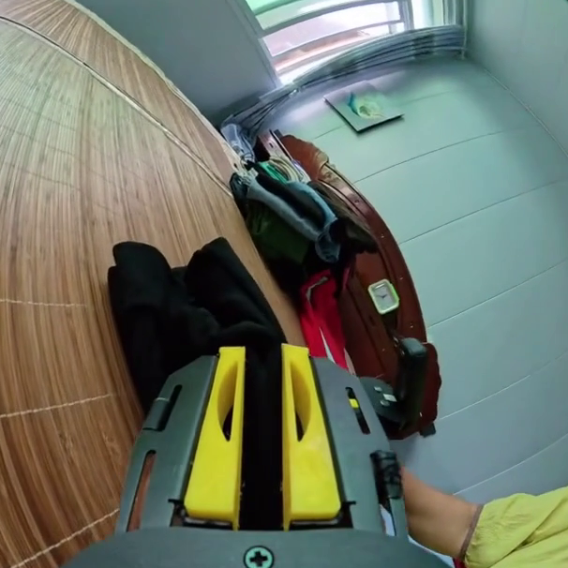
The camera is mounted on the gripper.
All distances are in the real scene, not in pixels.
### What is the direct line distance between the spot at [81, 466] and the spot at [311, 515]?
0.152 m

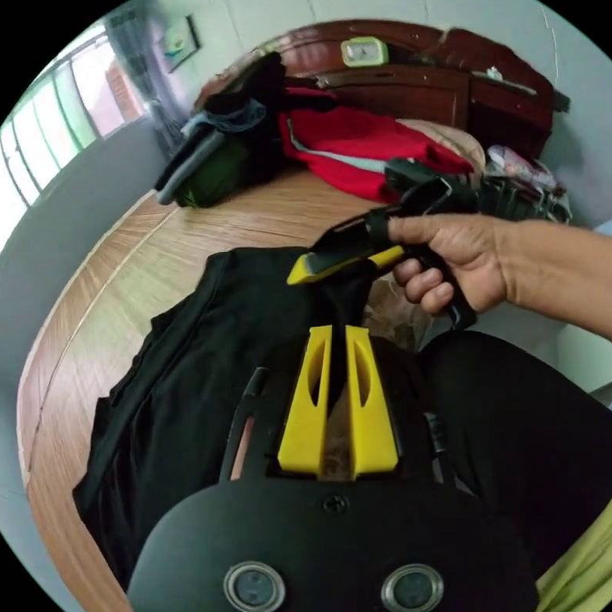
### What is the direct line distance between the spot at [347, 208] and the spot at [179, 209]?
0.693 m

